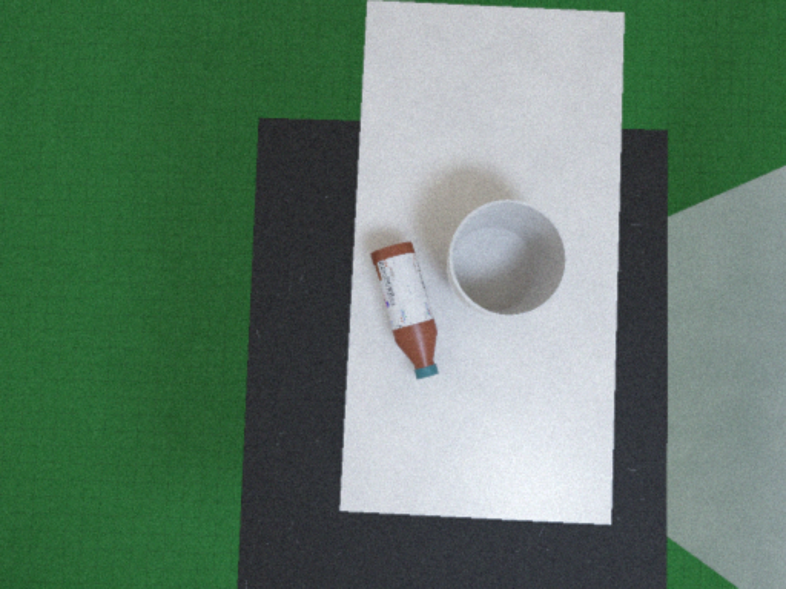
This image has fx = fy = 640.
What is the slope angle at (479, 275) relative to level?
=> 0 deg
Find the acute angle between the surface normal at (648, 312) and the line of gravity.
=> 0 deg
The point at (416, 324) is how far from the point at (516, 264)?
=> 16.6 centimeters
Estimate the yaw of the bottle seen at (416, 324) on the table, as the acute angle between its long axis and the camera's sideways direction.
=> 74 deg
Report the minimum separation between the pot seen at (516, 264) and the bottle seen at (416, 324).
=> 3.1 centimeters
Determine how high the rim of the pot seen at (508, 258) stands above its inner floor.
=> 11.5 centimeters
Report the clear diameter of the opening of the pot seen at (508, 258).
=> 13.1 centimeters
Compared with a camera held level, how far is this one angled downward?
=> 86 deg
